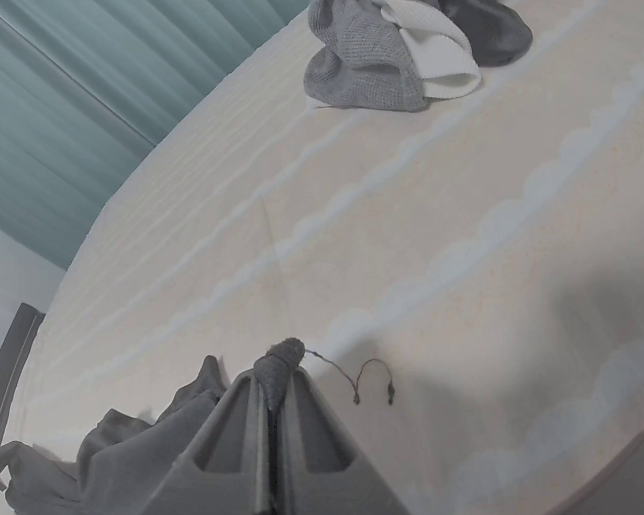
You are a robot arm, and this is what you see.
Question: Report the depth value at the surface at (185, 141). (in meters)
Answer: 0.629 m.

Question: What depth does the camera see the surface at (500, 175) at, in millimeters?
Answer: 123 mm.

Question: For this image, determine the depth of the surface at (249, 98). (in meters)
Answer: 0.462 m.

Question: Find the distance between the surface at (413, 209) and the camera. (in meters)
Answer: 0.144 m.

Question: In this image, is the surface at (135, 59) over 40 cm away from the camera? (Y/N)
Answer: Y.

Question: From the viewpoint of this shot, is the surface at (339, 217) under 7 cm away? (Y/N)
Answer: N.

